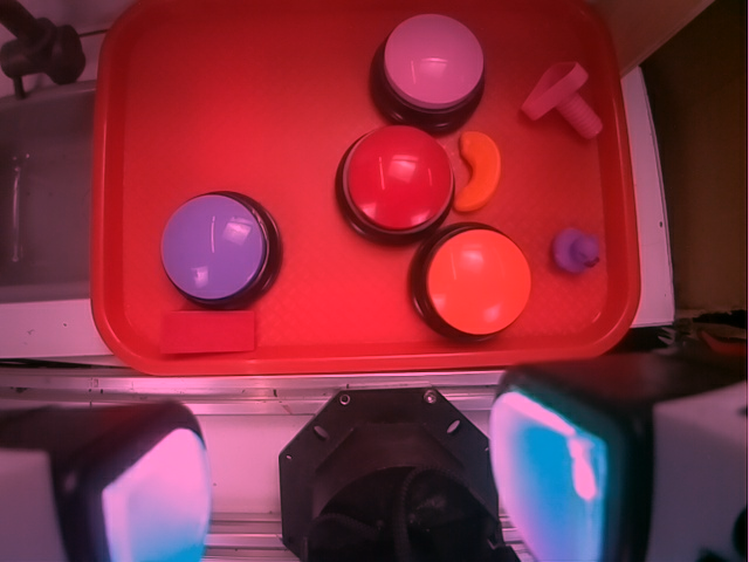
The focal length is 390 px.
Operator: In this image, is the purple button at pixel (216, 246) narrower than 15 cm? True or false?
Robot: true
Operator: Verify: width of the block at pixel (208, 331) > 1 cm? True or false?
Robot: true
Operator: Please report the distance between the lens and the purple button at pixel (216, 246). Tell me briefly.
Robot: Somewhere near 26.6 cm.
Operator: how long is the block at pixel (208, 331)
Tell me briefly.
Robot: Roughly 6.7 cm.
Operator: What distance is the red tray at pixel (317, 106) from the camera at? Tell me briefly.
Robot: 30.2 cm.
